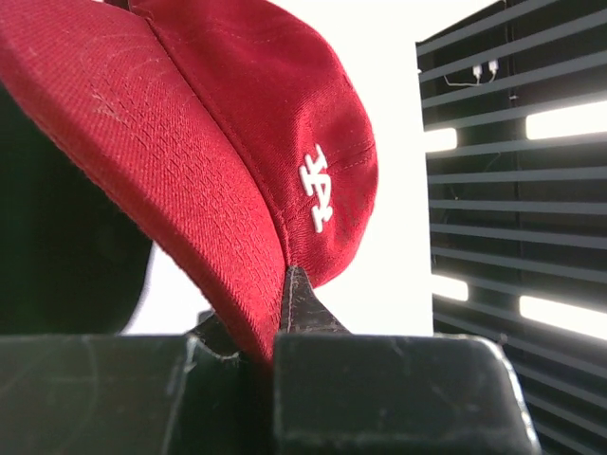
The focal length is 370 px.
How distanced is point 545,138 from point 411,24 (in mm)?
1417

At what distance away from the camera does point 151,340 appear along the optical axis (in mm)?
36

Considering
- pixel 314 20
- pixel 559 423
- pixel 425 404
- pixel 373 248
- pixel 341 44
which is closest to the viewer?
pixel 425 404

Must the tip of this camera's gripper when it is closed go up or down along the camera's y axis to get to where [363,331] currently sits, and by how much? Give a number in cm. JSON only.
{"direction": "down", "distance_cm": 20.9}

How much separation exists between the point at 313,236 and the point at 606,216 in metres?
2.145

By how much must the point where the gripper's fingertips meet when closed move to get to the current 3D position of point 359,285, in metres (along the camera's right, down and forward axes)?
(0.144, 0.103, 0.667)

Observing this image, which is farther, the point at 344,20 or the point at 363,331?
the point at 363,331

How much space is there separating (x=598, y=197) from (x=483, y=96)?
808mm

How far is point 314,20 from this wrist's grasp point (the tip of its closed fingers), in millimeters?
662

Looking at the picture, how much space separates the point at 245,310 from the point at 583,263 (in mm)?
2268

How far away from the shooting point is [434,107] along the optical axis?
2.413m

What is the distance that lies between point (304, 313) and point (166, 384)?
5.5 centimetres

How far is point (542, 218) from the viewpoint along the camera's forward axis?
1.965 metres

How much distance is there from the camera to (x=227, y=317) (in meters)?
0.088

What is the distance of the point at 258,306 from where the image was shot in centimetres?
9.5

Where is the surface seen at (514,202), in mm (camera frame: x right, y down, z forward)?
(1216, -161, 2058)

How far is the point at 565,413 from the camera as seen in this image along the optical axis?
2.017m

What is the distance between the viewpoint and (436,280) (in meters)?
2.608

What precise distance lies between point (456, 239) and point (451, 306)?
0.470m

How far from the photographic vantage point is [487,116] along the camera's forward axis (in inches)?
82.92

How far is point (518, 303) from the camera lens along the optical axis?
214.2 centimetres

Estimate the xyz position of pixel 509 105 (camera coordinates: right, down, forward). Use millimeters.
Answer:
(1163, -684, 2009)

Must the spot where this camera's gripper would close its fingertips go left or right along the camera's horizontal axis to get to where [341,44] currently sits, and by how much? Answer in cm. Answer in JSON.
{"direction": "right", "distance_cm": 9.8}

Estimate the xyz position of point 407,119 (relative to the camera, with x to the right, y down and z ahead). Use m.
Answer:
(0.268, -0.268, 0.895)

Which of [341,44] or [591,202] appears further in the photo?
[591,202]

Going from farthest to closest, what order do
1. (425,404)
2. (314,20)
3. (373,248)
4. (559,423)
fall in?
1. (559,423)
2. (373,248)
3. (314,20)
4. (425,404)

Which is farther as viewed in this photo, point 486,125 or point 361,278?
point 486,125
